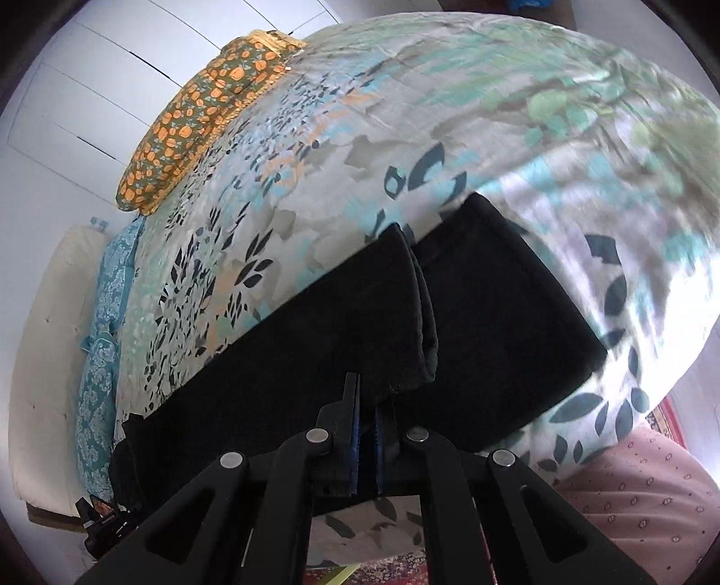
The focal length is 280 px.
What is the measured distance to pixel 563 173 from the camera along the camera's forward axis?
0.451ft

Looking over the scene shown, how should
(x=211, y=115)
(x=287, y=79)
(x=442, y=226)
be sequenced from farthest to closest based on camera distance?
(x=211, y=115) > (x=287, y=79) > (x=442, y=226)

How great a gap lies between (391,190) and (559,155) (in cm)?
14.4

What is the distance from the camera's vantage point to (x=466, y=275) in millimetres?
146

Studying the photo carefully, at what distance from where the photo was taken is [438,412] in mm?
131

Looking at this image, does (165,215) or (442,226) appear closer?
(442,226)

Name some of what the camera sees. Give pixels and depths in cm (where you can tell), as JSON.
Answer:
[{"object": "pants", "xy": [495, 315], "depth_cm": 12.8}, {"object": "teal patterned cloth", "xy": [104, 315]}, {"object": "orange-patterned pillow", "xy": [197, 117], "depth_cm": 67.6}]

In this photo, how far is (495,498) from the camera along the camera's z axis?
5.1 centimetres

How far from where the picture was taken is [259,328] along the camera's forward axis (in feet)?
0.785

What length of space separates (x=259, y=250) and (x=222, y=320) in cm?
9.8

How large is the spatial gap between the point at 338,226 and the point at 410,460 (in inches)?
8.31

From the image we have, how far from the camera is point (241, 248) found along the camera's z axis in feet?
1.136

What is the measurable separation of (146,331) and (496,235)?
75.0 cm

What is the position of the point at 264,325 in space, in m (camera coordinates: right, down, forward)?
(-0.089, 0.014, 0.236)

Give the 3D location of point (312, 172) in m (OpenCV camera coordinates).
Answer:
(-0.065, -0.170, 0.310)

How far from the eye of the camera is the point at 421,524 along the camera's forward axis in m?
0.126

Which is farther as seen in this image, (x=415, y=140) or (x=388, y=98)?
(x=388, y=98)

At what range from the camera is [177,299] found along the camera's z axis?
455mm
